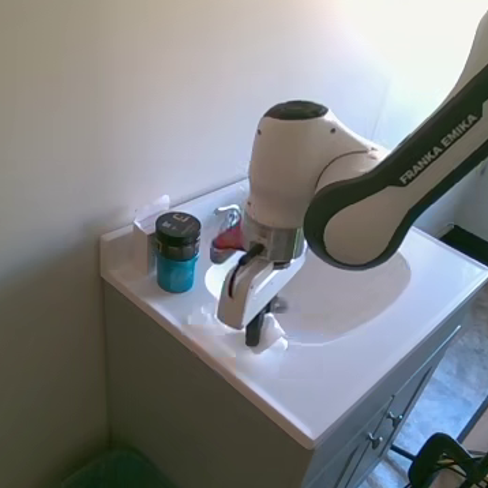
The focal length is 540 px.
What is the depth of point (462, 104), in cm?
46.6
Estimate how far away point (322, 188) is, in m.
0.562
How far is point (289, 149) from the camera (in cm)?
57.7
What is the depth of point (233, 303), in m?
0.648
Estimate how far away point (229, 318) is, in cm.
66.1
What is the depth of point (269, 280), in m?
0.695
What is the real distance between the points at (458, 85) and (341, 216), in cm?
15.2
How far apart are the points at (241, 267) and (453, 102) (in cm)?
27.5
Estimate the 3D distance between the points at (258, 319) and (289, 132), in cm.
26.8
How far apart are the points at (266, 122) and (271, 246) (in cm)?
14.3
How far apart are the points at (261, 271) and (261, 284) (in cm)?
2.8
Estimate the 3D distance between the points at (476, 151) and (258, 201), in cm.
24.1
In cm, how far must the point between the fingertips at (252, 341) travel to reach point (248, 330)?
3.4
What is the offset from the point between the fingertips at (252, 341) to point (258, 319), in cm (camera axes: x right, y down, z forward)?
0.6, -3.3, -5.6
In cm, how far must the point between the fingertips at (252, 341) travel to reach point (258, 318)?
6.8
